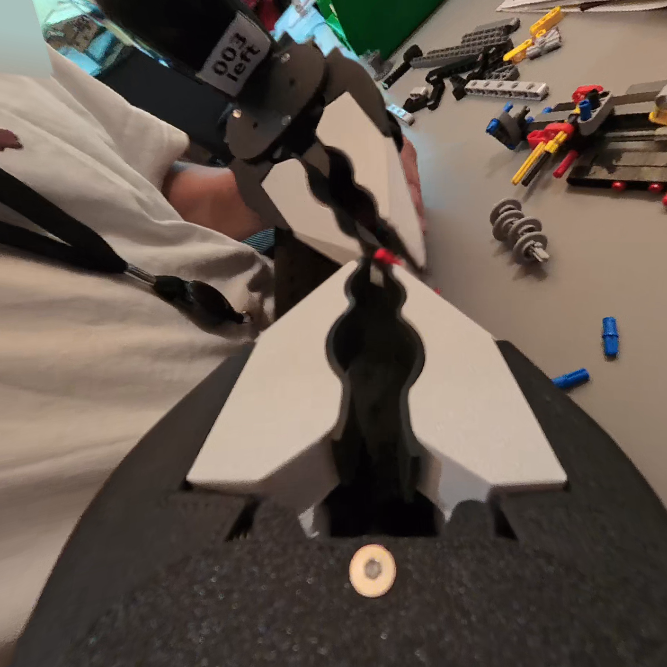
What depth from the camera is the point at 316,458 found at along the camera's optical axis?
71 millimetres

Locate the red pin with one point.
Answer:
(384, 255)

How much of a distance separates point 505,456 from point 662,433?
9.8 centimetres

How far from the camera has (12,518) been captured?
15.6 cm

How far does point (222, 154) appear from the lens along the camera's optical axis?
1.225m

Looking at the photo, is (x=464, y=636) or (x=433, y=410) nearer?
(x=464, y=636)

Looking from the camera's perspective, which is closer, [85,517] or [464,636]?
[464,636]

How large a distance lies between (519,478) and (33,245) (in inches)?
9.55

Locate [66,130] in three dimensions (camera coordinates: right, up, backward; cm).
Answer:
(-17.9, 14.0, -27.8)

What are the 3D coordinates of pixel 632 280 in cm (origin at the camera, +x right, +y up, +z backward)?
(12.8, 2.3, -14.6)

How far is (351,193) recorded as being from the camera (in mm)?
224

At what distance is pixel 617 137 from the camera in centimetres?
17.1

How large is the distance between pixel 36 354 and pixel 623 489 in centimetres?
21.5

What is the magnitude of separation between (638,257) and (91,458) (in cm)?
24.7

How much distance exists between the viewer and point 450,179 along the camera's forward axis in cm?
26.5

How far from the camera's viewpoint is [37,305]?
195 mm

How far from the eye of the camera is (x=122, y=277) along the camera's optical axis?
0.244 m
